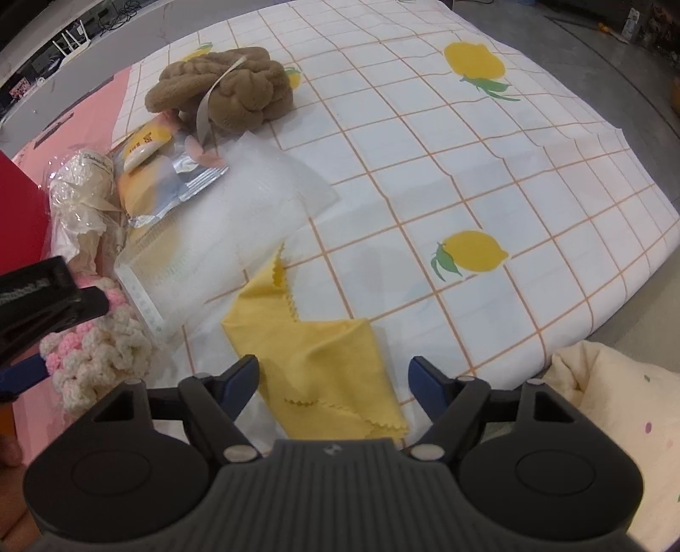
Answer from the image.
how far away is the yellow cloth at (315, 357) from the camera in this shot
16cm

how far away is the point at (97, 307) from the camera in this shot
13cm

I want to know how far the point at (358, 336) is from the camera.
15cm

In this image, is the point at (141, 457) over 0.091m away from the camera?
no

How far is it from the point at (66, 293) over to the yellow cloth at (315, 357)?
12cm

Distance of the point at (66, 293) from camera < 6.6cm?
no

